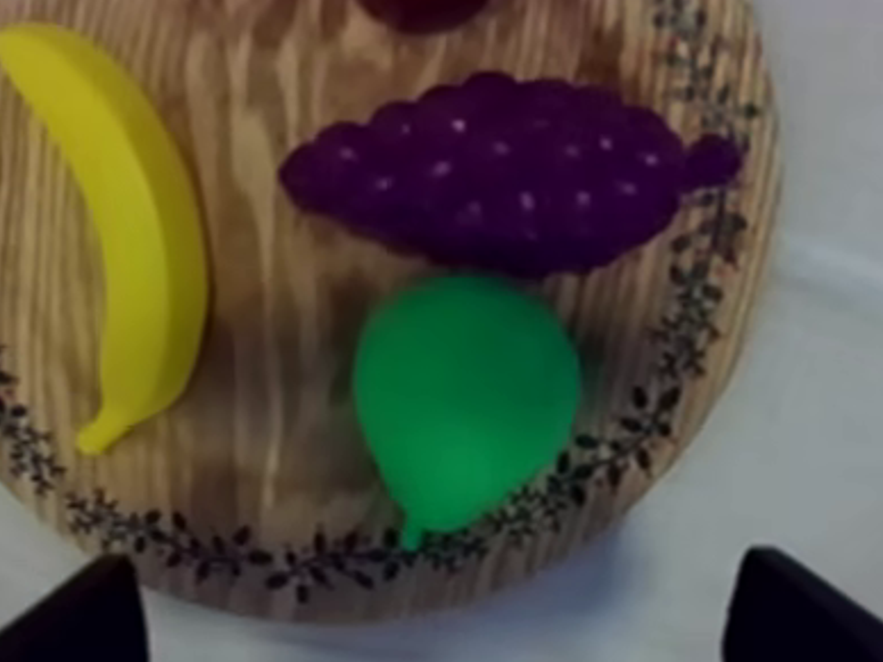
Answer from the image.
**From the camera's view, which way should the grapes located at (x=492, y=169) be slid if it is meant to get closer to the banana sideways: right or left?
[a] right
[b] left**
b

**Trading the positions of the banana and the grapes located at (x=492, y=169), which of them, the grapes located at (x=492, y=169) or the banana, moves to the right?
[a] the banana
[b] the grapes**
a

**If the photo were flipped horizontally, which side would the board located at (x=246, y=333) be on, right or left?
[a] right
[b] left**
a

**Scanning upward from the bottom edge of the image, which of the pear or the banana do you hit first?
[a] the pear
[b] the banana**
a

